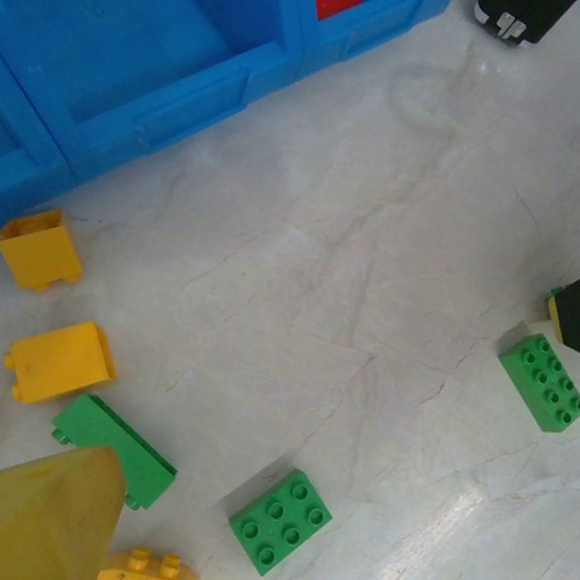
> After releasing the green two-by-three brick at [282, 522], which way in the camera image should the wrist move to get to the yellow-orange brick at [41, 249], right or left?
left
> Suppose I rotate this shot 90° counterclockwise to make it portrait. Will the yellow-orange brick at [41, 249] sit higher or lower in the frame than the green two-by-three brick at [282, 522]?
lower
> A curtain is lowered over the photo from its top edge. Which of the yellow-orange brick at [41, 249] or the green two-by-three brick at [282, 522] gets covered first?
the yellow-orange brick
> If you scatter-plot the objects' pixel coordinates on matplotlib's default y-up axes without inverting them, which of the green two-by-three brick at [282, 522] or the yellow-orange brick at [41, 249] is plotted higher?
the green two-by-three brick
